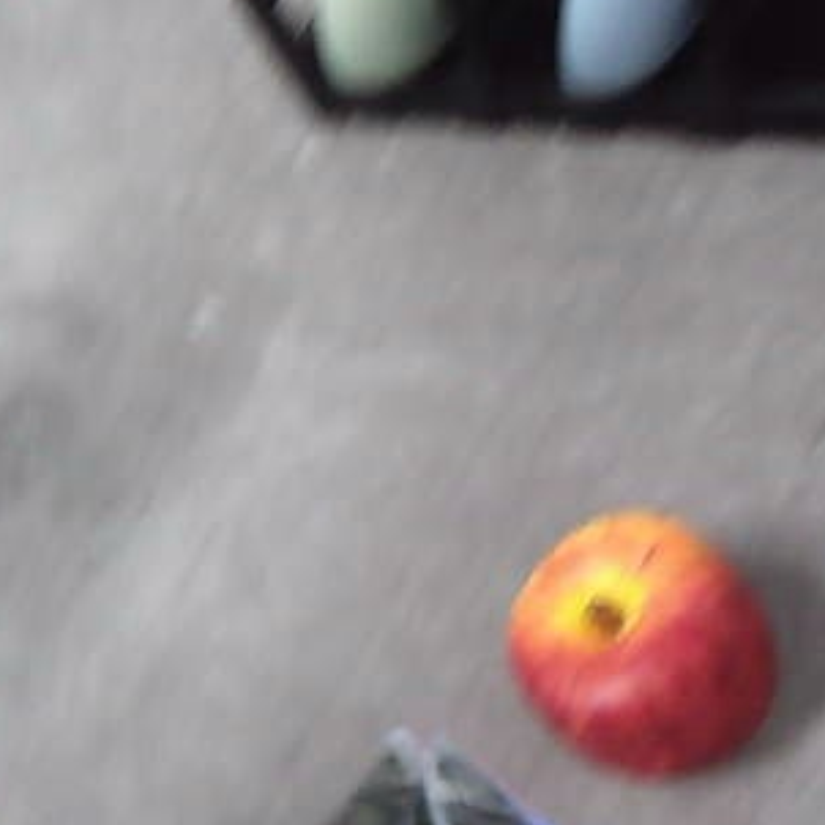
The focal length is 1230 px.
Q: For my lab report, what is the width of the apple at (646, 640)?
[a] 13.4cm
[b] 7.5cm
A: b
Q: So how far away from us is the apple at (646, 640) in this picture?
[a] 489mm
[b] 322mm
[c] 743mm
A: b
